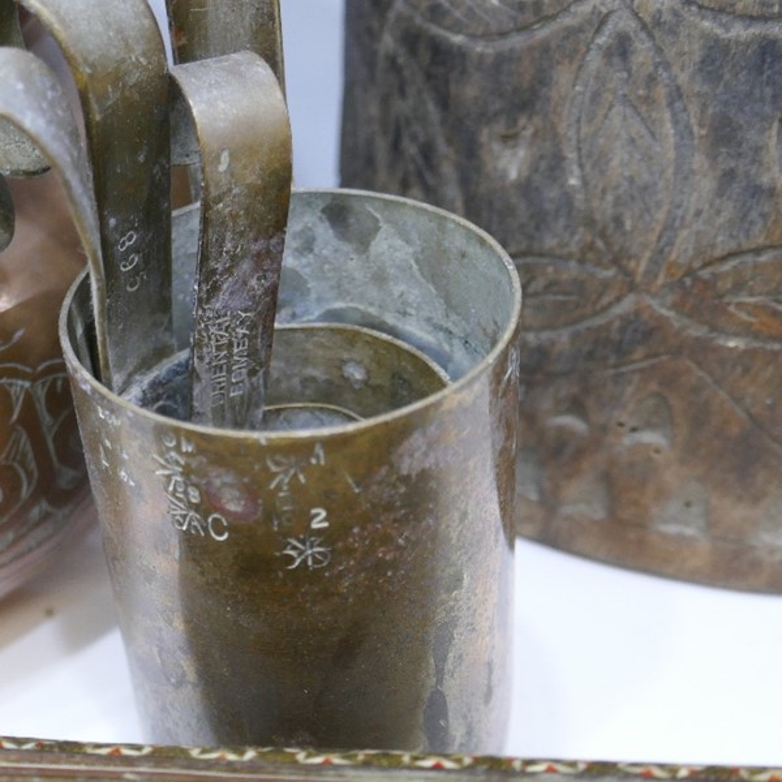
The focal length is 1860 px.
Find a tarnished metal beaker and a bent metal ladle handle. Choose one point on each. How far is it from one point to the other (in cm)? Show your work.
Tarnished metal beaker: pixel (326, 507), depth ≈ 32.6 cm
Bent metal ladle handle: pixel (236, 230), depth ≈ 34.6 cm
Offset in the image plane ≈ 5.3 cm
Depth offset = 34.6 - 32.6 = 2.0 cm
Total distance = √(offset in the image plane² + depth offset²) = √(5.3² + 2.0²) = 5.7 cm
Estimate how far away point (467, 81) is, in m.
0.406
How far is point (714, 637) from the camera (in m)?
0.432
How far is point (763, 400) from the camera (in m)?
0.407
